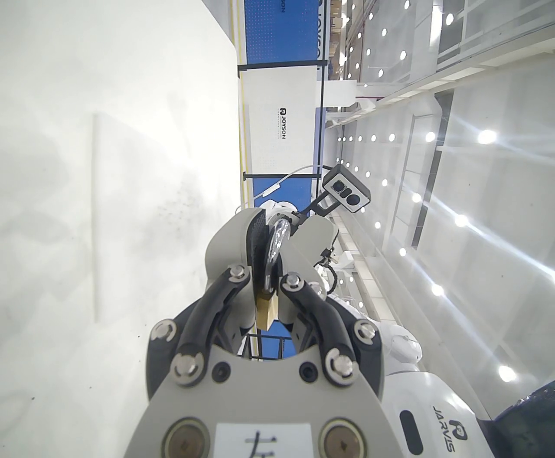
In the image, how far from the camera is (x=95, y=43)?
16.3 centimetres

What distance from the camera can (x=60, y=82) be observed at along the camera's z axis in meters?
0.141

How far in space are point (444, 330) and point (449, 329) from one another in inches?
5.72

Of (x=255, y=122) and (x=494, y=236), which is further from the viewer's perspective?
(x=494, y=236)

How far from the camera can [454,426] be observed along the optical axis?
12.30 inches

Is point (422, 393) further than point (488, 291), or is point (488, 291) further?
point (488, 291)

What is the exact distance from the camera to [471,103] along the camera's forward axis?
3670mm

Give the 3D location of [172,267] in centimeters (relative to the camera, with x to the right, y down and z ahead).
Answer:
(-15.0, 5.9, 31.6)

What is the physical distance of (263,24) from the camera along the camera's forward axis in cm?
238.8

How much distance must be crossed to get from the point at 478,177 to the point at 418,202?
1462 mm

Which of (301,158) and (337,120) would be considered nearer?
(301,158)

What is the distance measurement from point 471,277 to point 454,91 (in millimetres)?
3833

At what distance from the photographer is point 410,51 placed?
14.868 feet

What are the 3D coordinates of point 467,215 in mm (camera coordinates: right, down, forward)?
(3948, -265, 3940)

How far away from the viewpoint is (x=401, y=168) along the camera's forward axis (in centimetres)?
558.5

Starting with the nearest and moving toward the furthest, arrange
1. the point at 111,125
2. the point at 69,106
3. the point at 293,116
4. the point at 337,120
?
the point at 69,106
the point at 111,125
the point at 293,116
the point at 337,120

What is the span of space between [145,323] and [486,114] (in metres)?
5.658

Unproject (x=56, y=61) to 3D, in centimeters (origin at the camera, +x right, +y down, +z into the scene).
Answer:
(-16.0, -12.5, 13.5)

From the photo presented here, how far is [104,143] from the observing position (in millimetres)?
187

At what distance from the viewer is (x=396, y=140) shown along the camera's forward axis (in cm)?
572.4

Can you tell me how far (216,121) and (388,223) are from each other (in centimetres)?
683.1

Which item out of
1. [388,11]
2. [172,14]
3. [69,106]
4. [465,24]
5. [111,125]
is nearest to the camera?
[69,106]

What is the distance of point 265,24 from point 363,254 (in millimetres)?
6617
